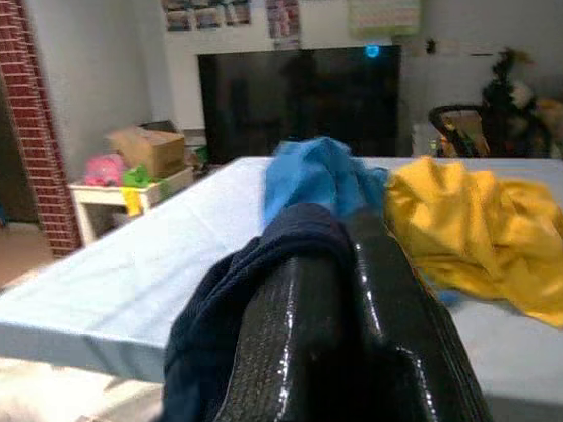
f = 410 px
### is the surface at 30,324 closer than 85 cm to the camera
Answer yes or no.
yes

### At what distance from the camera does the surface at 200,399 appear? Measure in cm.
about 8.7 cm

### which of the surface at 193,252 and the surface at 61,293 does the camera see from farther away
the surface at 193,252

### Give me the range from the camera to the surface at 376,176. Measure in cm.
about 44.5 cm

